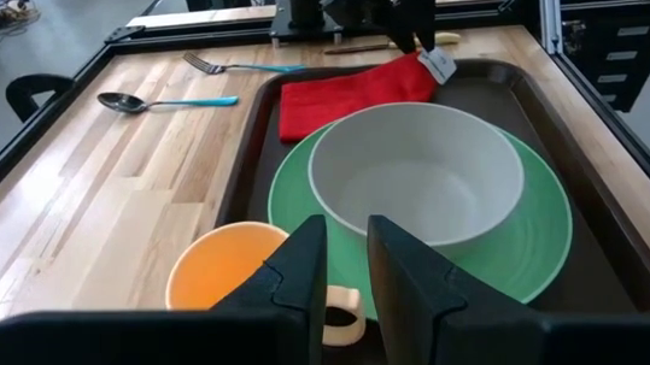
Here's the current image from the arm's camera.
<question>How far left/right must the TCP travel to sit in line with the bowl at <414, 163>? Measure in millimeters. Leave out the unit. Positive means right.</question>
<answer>88</answer>
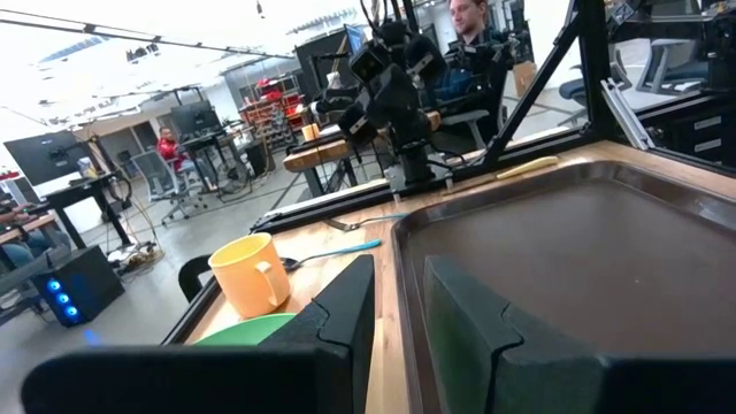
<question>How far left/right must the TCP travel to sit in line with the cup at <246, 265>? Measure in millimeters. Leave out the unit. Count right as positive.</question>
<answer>-168</answer>
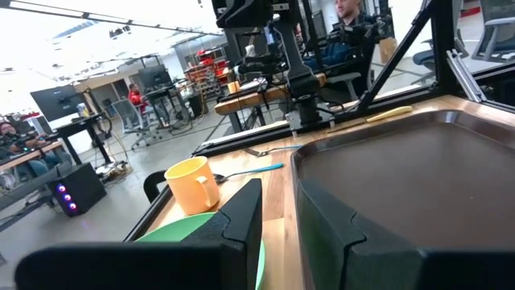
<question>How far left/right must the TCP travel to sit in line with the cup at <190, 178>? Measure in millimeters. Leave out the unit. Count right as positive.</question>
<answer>-138</answer>
